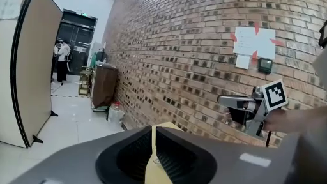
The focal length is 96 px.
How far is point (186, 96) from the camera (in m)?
0.837
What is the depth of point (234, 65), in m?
0.558
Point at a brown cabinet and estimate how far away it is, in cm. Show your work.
Position in the image: (103, 87)
Edges: (92, 85), (116, 88)
Apparent span = sqrt((116 - 92)**2 + (88 - 85)**2) = 24 px
Real span ~ 47.7 cm
Distance from the camera = focal length * real span / apparent span = 96 * 47.7 / 24 = 190.8 cm
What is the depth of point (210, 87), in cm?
68.1
